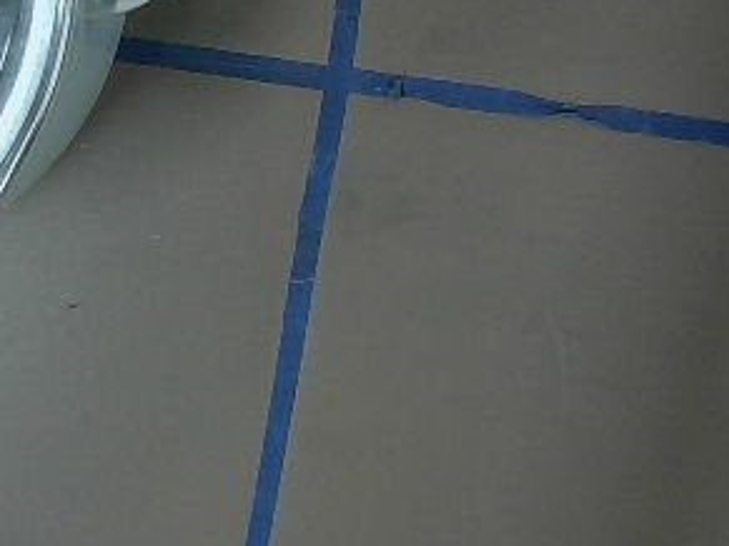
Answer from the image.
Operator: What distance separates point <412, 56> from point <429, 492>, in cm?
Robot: 18.7 centimetres
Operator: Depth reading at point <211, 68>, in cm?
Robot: 45.0 centimetres
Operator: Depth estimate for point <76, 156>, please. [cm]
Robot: 45.5 centimetres
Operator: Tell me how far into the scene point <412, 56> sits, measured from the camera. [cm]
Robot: 45.6 centimetres
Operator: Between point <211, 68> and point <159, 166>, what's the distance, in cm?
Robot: 4.4 centimetres
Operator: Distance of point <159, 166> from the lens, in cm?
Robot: 45.9 centimetres
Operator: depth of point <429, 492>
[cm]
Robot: 51.0 centimetres
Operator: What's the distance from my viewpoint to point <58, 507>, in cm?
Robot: 49.8 centimetres
